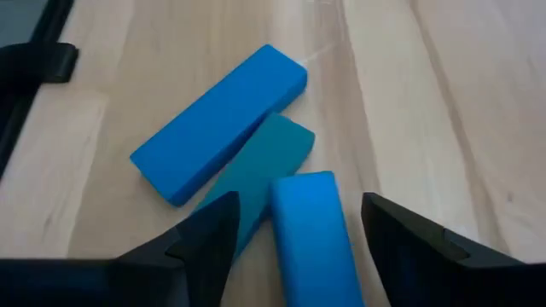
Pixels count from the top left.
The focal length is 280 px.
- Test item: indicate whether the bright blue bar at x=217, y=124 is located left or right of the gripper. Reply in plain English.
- left
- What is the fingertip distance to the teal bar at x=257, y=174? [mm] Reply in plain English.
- Around 21 millimetres, I'd say.
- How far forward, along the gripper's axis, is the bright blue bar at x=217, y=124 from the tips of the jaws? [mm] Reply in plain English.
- That'd be 16 millimetres.
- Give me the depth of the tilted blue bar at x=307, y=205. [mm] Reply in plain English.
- 94 millimetres.
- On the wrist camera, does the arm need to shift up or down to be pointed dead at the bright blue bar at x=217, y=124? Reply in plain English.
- It's up.
